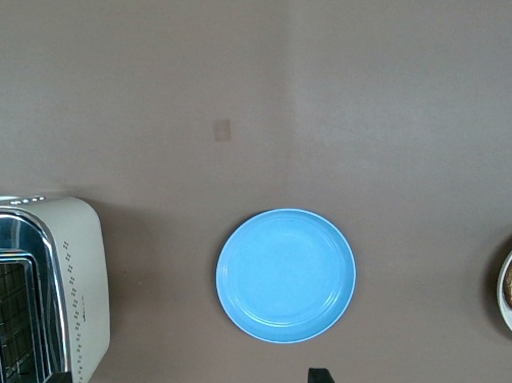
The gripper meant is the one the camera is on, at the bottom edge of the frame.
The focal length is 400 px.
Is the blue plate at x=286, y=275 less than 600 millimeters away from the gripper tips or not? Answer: yes
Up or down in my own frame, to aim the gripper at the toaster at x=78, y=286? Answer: down
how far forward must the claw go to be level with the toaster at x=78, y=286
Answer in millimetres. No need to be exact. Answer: about 276 millimeters
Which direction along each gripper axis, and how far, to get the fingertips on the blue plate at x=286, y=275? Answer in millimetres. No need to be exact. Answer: right: 108 millimeters, down: 42 millimeters and forward: 409 millimeters
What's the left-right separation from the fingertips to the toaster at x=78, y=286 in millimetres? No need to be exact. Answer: left: 147 millimeters
